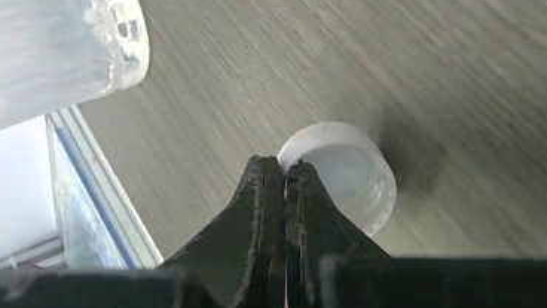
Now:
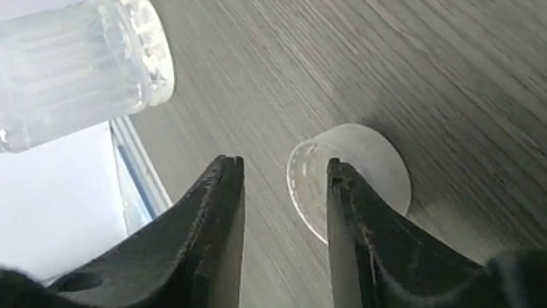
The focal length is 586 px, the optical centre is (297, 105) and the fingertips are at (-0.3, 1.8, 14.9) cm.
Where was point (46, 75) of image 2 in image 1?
[4, 53]
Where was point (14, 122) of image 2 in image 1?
out of view
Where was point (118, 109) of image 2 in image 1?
[82, 93]
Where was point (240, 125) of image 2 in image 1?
[243, 116]
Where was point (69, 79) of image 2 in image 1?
[29, 58]
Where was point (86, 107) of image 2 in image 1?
[49, 91]
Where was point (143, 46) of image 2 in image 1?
[116, 23]
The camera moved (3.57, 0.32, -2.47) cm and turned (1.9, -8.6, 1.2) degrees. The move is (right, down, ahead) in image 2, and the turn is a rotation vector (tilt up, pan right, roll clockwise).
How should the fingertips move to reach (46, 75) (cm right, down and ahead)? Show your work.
Same point in image 1: (4, 53)
Lens distortion: small
Corrected for the turn = (4, 53) rotated by (-1.9, 8.6, -1.2) degrees = (107, 80)
Parallax in x = 107 − 46 = 61 px
Pixels from centre = 107 − 297 = -190 px
Depth = (focal length × move right − pixels from centre × move ahead) / parallax = (586 × 3.57 − (-190) × (-2.47)) / 61 = (2092.02 − 469.3) / 61 = 1622.72 / 61 = 26.6 cm
Right of the camera = (x − centre x) × depth / focal length = (46 − 297) × 26.6 / 586 = -11.4 cm
Down from the camera = (y − centre y) × depth / focal length = (75 − 105) × 26.6 / 586 = -1.4 cm
Offset = (right, down, depth) − fingertips = (-11.4, -1.4, 26.6) − (-0.3, 1.8, 14.9) = (-11.1, -3.2, 11.7) cm
Between the fingers? no
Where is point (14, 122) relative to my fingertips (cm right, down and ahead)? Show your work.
Same point in image 1: out of view, so can't triangulate
Depth ≈ 26.6 cm
Right of the camera ≈ -13.0 cm
Down from the camera ≈ 0.8 cm
Offset = (right, down, depth) − fingertips = (-13.0, 0.8, 26.6) − (-0.3, 1.8, 14.9) = (-12.7, -1.0, 11.7) cm
Between the fingers? no
